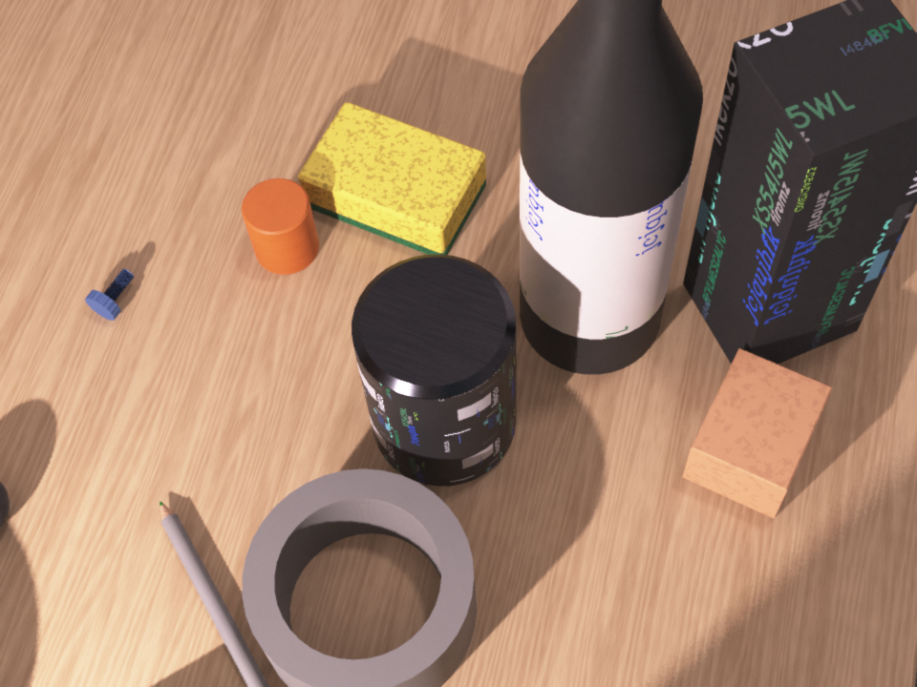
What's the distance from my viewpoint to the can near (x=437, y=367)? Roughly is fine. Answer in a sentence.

The z-distance from the camera to the can near (x=437, y=367) is 0.59 meters.

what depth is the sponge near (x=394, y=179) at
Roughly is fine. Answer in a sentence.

The distance between the camera and the sponge near (x=394, y=179) comes out to 0.74 meters.

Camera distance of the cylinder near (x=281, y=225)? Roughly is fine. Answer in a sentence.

In this image, the depth of the cylinder near (x=281, y=225) is roughly 0.71 meters.

